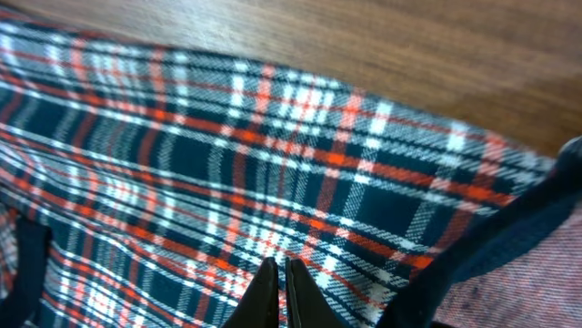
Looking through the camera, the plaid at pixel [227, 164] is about 14.4 cm away.
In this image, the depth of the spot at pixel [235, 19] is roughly 14.5 cm.
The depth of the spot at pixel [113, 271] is 18.8 cm.
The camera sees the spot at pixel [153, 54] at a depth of 14.4 cm.
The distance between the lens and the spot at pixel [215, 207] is 15.6 cm.
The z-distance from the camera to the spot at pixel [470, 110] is 12.3 cm.
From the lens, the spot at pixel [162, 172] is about 15.4 cm away.
